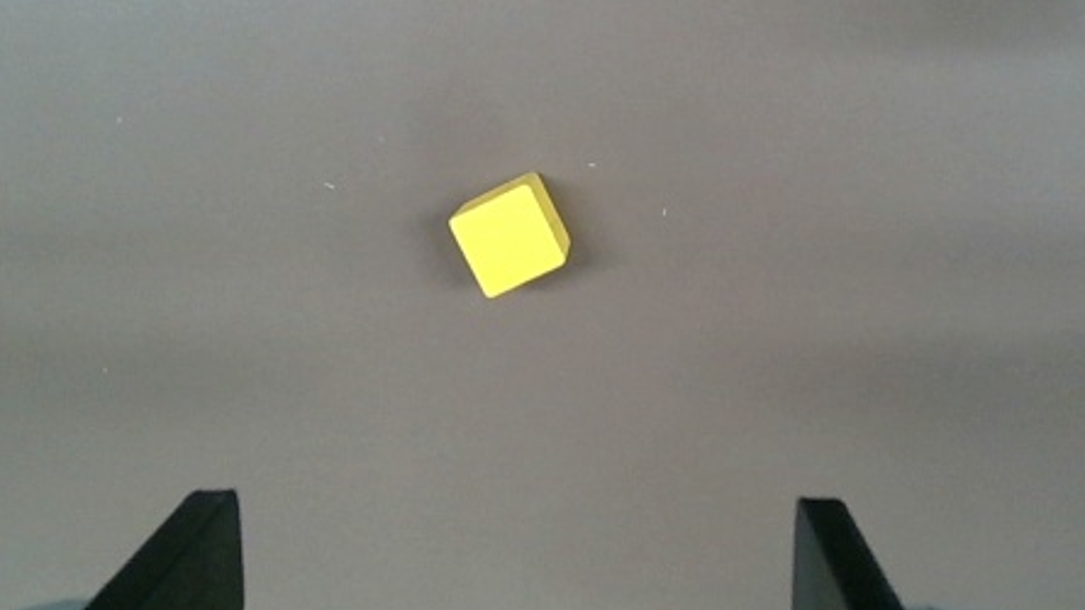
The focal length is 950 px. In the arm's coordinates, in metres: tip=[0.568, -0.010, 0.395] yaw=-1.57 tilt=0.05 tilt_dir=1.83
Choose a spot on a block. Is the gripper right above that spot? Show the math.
Block: pixel (508, 237)
Going straight down, the gripper lands at: (593, 193)
Error right in the picture ≈ -0.044 m
Error up in the picture ≈ -0.017 m
Picture right, in the arm's axes = (cos(yaw), sin(yaw)) = (cos(-1.57), sin(-1.57)) = (0.001, -1.000)
Picture up, in the arm's axes = (-sin(yaw), cos(yaw)) = (1.000, 0.001)
Move = error right × picture right + error up × picture up = -0.044 × (0.001, -1.000) + (-0.017) × (1.000, 0.001) = (-0.017, 0.044) m
Goal = tip + move = (0.568, -0.010) + (-0.017, 0.044) = (0.551, 0.034) m
Distance to move = √((-0.017)² + 0.044²) = 0.047 m
Lined up (within 0.02 m)? 0.047 ≥ 0.02, so no
